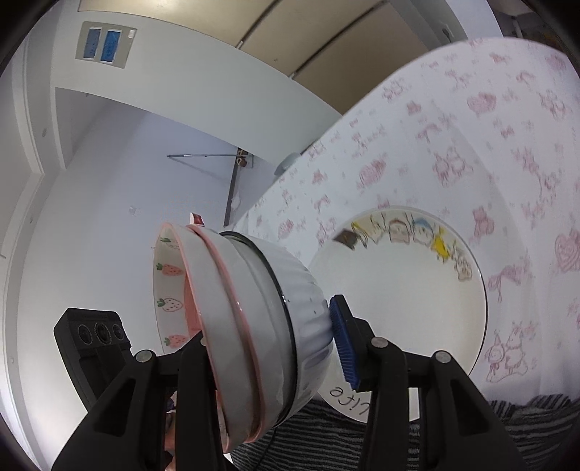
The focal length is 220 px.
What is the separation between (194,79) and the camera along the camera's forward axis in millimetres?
1085

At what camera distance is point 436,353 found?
0.206ft

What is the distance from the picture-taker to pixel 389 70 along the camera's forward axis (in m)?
0.611

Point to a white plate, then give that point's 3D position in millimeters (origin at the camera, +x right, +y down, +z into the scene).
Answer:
(406, 308), at (116, 65, 191)

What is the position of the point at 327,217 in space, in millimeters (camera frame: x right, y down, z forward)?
(59, -38, 333)

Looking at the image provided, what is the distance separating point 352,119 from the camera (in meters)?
0.342

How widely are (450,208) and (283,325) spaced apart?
208 mm

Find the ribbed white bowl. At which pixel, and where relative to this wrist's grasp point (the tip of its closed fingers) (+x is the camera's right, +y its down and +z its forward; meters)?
(305, 290), offset (0.006, -0.015, -0.030)

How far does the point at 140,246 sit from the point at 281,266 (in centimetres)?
264.2

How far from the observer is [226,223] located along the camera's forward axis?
293.3 cm

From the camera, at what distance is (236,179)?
3.178m

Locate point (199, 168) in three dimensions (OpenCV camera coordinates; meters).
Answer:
(-1.268, -1.051, 2.864)

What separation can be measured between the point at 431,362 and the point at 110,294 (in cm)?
265.9

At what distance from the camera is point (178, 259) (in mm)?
133

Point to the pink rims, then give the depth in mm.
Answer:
[214,272], 77 mm

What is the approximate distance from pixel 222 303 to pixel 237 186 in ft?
10.397

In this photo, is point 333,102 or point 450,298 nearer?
point 450,298

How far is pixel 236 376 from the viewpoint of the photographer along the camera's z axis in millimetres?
63

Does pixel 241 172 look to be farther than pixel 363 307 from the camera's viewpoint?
Yes
